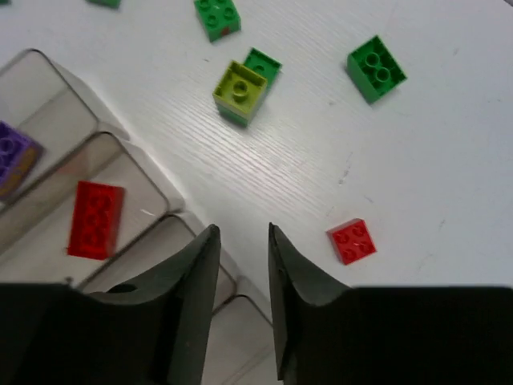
> If image x increased to the left instead, would the x of the small dark green lego at pixel column 373, row 68 minus the x of the purple lego at pixel column 20, row 151 be positive or negative?
negative
> Seen from the wrist camera, should the robot steer its gripper right or left to retreat from the purple lego at pixel column 20, row 151?
right
> If a strip of tape covers one side edge of the picture far enough to hide the green brick at pixel column 220, row 18 but not the small dark green lego at pixel column 373, row 68, which edge is it on: left or right?
left
